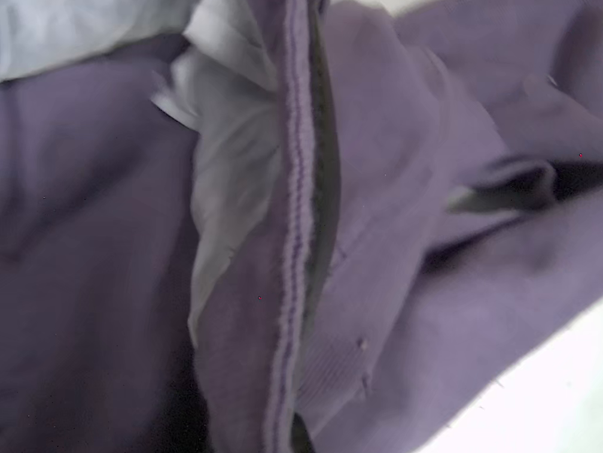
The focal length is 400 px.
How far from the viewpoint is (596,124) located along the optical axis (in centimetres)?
20.5

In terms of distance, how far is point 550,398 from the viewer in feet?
0.726

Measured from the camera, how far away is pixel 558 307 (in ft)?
0.616

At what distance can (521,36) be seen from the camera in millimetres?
243

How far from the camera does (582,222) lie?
0.620ft

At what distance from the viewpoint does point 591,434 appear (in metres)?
0.217

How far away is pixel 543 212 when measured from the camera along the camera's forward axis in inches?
7.84

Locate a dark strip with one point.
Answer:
(325, 150)

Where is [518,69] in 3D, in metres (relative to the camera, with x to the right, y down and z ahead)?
(0.120, -0.083, 0.234)

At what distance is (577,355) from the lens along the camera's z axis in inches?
8.78

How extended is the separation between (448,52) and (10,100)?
240 mm

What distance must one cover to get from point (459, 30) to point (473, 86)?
48mm

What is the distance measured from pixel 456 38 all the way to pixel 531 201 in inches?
4.01

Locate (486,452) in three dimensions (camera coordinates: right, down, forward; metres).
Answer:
(0.092, 0.106, 0.220)

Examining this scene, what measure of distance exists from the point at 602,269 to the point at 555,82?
0.334ft
